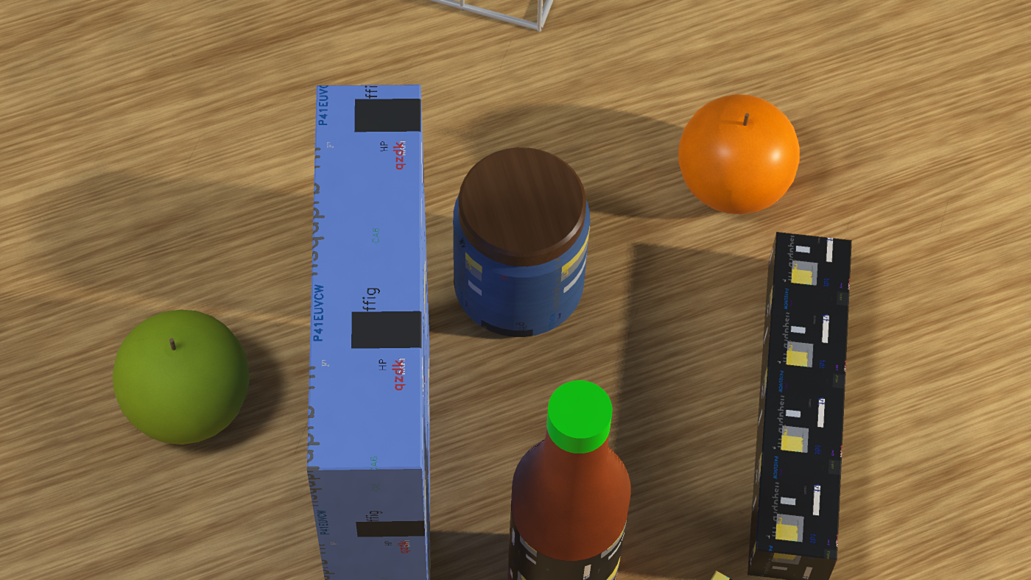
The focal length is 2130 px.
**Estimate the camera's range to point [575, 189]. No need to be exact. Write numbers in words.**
one hundred twenty centimetres

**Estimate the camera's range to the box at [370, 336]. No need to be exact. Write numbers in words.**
ninety-six centimetres

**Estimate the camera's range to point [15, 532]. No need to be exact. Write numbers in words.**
one hundred twenty centimetres

